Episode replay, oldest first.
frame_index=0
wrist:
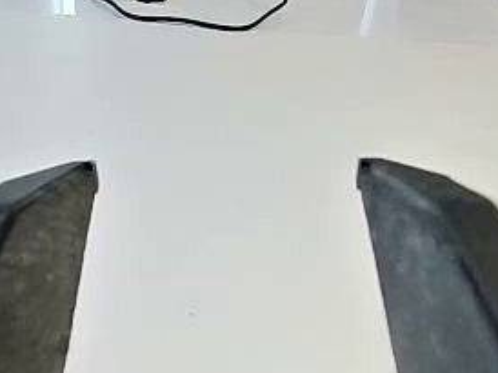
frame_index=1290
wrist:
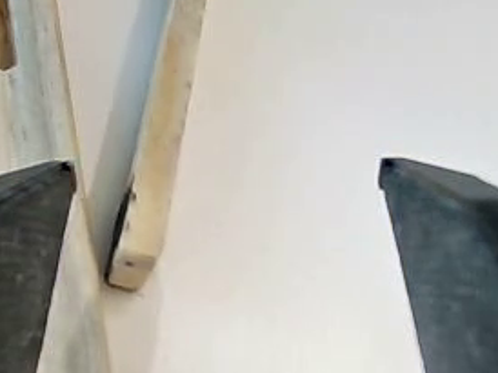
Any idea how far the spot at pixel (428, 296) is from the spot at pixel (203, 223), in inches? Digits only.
3

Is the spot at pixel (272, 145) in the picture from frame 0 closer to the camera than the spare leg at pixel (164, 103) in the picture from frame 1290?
nope

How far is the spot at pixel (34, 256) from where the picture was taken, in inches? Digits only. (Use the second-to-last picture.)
3

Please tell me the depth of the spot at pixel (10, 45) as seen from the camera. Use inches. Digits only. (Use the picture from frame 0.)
16

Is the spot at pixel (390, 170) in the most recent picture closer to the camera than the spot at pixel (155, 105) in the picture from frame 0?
yep

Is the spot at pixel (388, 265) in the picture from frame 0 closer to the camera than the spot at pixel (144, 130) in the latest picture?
yep

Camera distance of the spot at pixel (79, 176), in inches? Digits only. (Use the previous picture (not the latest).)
4

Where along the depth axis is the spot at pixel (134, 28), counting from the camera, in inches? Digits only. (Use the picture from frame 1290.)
7

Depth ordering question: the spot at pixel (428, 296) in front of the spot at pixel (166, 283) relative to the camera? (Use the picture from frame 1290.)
yep

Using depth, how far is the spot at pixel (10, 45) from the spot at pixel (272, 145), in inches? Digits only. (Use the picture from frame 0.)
9

